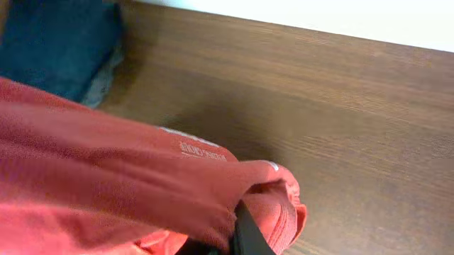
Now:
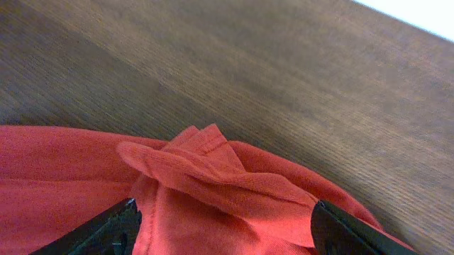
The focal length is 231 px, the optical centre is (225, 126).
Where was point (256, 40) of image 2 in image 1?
[282, 56]
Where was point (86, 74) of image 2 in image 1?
[210, 88]
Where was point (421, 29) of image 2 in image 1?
[349, 35]
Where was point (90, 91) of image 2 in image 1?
[214, 94]
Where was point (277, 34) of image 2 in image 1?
[290, 51]
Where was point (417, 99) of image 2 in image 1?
[355, 62]
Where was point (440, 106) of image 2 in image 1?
[365, 63]
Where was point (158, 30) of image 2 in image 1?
[236, 62]
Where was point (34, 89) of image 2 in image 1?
[187, 100]
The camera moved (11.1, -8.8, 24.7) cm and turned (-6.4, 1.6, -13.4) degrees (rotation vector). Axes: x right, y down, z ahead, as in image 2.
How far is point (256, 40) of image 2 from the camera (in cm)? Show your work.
Same point in image 1: (282, 56)
Lens distortion: small
Without the rotation = (282, 56) rotated by (6.4, -1.6, 13.4) degrees = (295, 43)
Parallax in x = 295 - 256 = 39 px
Pixels from centre = 295 - 225 = 70 px
Depth = (focal length * move right - pixels from centre * move ahead) / parallax = (231 * 11.1 - 70 * 24.7) / 39 = (2564.1 - 1729) / 39 = 835.1 / 39 = 21.4 cm
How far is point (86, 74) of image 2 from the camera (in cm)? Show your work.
Same point in image 1: (210, 88)
Lens distortion: small
Without the rotation = (210, 88) rotated by (6.4, -1.6, 13.4) degrees = (216, 58)
Parallax in x = 216 - 86 = 130 px
Pixels from centre = 216 - 225 = -9 px
Depth = (focal length * move right - pixels from centre * move ahead) / parallax = (231 * 11.1 - (-9) * 24.7) / 130 = (2564.1 - (-222.3)) / 130 = 2786.4 / 130 = 21.4 cm
